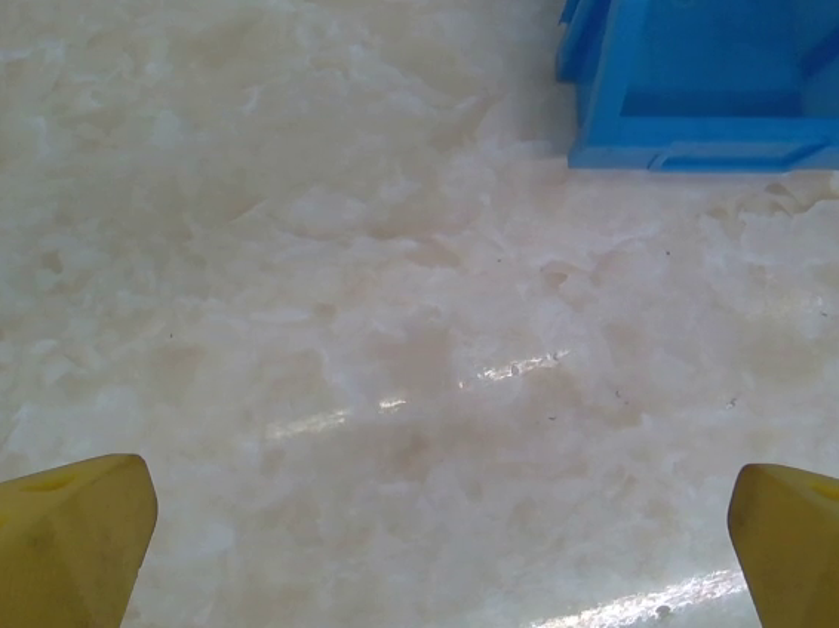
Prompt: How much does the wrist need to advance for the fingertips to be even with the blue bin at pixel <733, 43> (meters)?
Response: about 0.286 meters

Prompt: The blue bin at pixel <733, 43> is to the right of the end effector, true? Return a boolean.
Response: true

